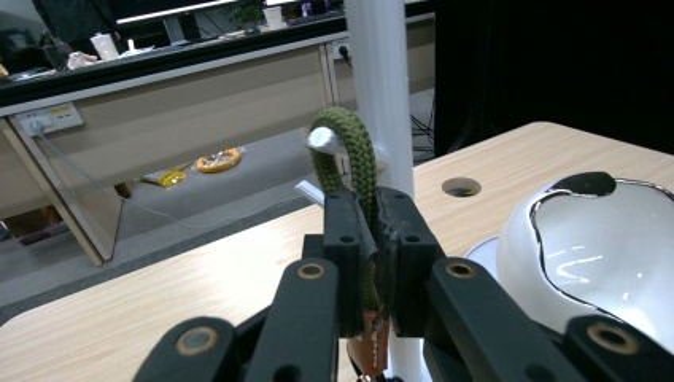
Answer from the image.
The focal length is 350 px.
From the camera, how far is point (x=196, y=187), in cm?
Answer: 206.7
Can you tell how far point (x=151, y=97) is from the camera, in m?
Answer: 1.330
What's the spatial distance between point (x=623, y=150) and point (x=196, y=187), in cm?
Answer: 202.0
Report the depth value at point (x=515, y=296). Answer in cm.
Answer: 21.6
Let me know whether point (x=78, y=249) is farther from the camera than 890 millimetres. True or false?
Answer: True
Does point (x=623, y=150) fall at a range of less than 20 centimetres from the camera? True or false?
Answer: False
